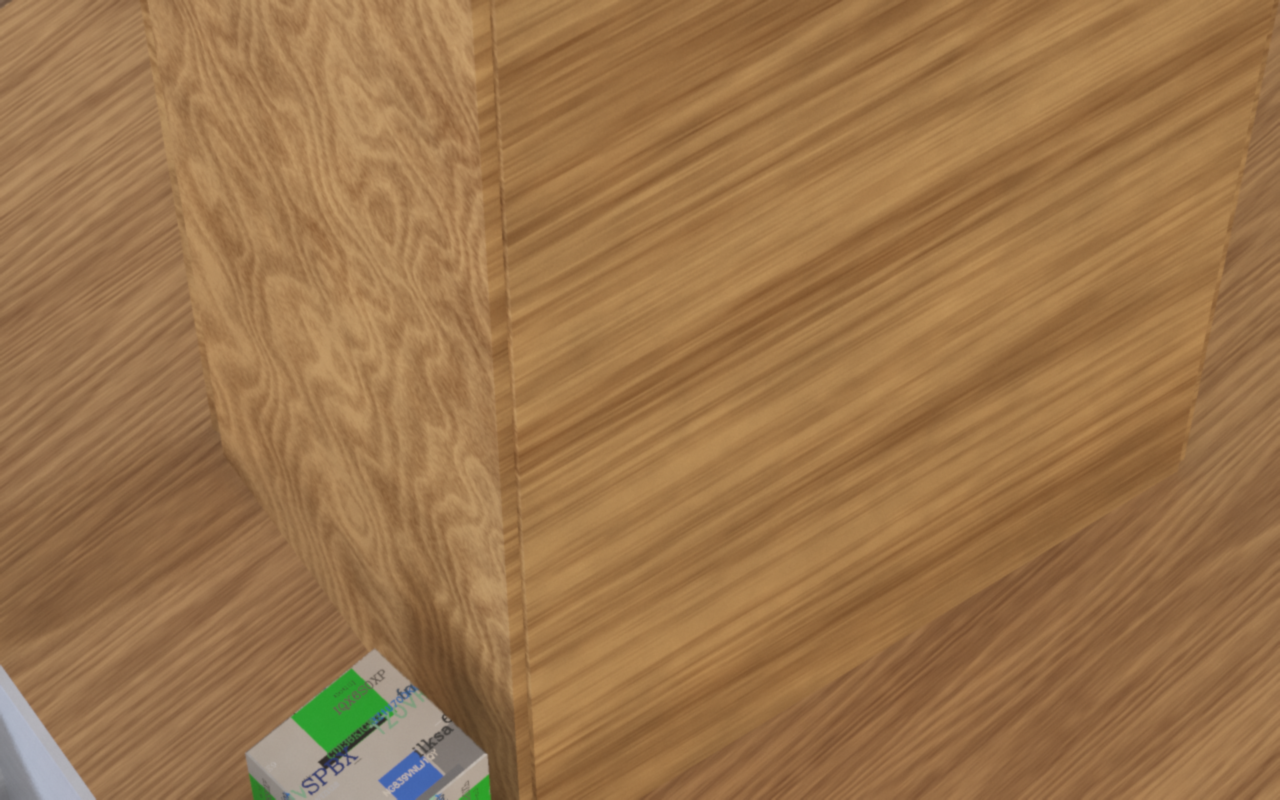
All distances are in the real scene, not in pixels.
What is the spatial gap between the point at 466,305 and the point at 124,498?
492 millimetres

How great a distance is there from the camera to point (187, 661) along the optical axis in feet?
6.123

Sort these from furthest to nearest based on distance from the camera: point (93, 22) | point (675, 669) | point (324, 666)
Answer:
1. point (93, 22)
2. point (324, 666)
3. point (675, 669)

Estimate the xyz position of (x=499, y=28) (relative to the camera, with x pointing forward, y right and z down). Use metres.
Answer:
(1.309, -0.045, -0.120)

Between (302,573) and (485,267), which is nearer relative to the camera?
(485,267)

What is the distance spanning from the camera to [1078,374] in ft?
5.818

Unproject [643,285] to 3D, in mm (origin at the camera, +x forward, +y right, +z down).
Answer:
(1488, 1, -42)

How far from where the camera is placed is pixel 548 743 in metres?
1.727

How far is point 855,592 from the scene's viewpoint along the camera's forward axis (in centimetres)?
180.2

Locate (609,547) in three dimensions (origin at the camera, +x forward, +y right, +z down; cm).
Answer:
(162.7, -1.2, 5.9)

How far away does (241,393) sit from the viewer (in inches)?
72.18

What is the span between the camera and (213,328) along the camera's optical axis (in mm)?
1818

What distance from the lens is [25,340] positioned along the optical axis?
1.963 m

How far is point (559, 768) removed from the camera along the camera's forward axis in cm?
175.3

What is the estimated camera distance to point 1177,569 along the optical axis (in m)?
1.891

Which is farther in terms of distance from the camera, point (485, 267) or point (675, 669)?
point (675, 669)

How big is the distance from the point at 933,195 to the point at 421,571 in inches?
11.50

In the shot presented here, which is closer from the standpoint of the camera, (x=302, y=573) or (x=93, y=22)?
(x=302, y=573)

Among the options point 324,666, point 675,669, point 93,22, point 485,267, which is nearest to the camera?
point 485,267

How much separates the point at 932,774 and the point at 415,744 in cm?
26.8

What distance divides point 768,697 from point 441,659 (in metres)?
0.163

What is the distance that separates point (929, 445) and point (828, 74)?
1.040ft

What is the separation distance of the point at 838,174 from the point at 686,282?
71 mm
